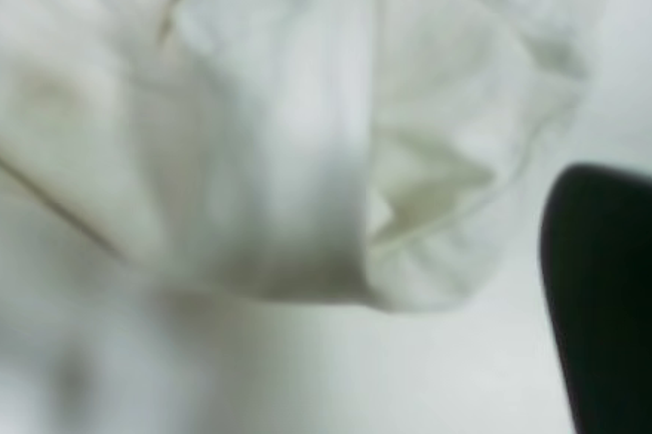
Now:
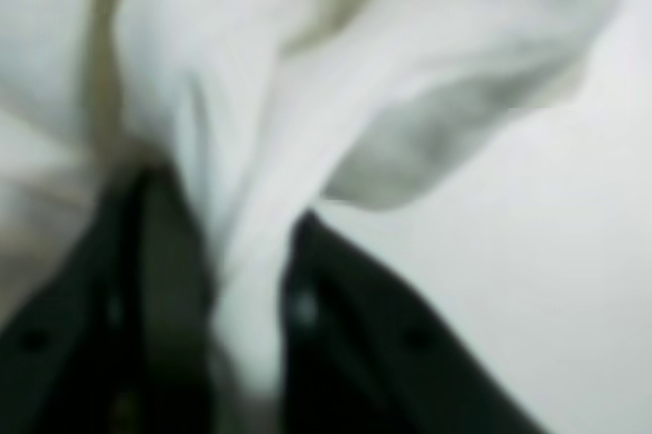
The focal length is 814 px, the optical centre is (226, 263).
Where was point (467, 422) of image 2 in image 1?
on the gripper
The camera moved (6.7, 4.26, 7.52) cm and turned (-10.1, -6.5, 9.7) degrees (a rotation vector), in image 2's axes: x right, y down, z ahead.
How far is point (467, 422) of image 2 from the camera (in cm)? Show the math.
Same point in image 1: it moves with the camera, so can't triangulate
Depth by eye ≈ 7.1 cm
